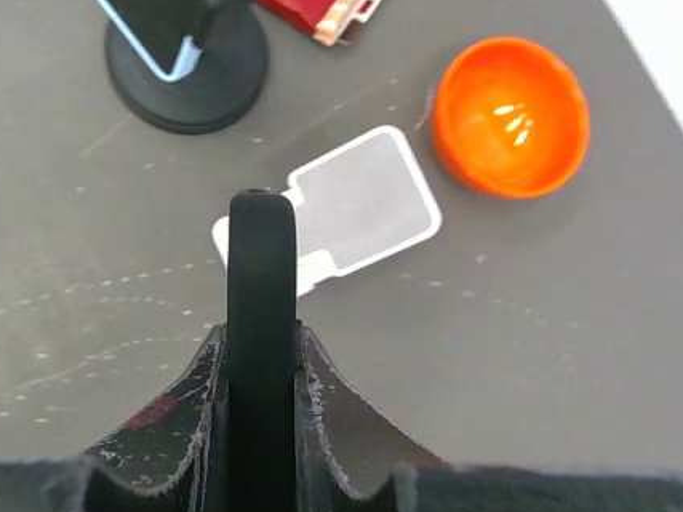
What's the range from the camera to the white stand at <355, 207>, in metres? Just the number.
0.350
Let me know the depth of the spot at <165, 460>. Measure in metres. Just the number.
0.074
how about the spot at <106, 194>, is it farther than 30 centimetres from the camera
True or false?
true
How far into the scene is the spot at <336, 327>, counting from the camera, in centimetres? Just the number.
43.9
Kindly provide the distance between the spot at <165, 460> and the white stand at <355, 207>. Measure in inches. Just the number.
11.1
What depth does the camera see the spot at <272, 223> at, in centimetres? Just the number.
11.9
